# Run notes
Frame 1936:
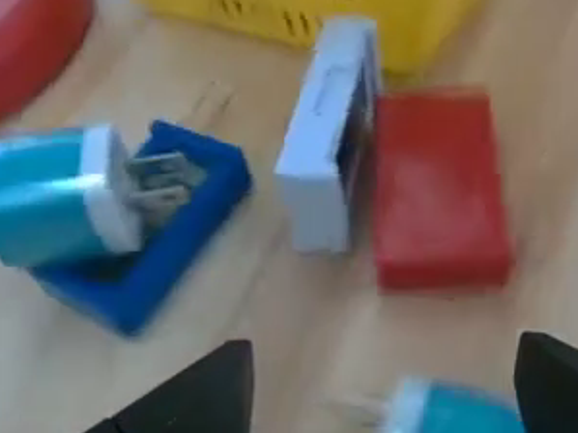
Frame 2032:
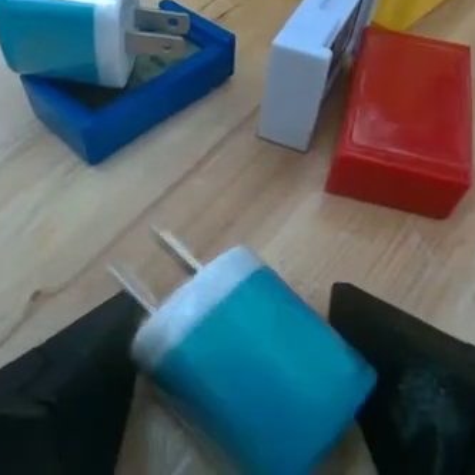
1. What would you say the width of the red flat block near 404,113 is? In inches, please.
1.3 inches
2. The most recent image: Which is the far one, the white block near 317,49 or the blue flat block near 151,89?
the blue flat block
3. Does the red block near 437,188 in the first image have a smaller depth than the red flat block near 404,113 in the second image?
no
